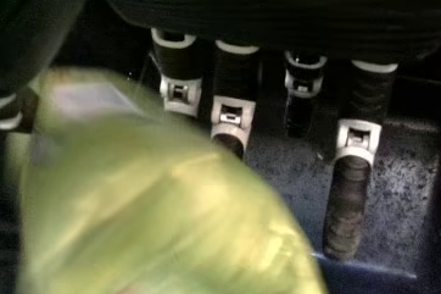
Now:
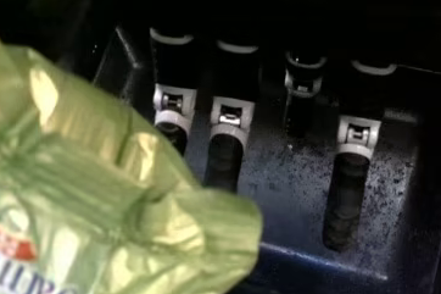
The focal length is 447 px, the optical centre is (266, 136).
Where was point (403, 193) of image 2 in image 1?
[427, 197]
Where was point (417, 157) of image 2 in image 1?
[439, 164]
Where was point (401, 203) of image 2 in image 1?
[425, 207]
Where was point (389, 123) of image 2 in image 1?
[411, 133]
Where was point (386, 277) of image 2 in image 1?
[415, 276]
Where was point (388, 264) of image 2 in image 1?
[416, 263]
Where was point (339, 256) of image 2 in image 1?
[371, 258]
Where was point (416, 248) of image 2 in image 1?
out of view
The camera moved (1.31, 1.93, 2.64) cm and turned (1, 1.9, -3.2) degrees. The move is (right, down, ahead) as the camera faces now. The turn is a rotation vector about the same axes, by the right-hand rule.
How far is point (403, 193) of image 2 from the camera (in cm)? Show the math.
In image 1: (427, 197)
Lens distortion: too large to triangulate
Depth ≈ 29.3 cm
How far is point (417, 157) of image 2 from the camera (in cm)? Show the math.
In image 1: (439, 164)
Lens distortion: too large to triangulate
Depth ≈ 29.8 cm
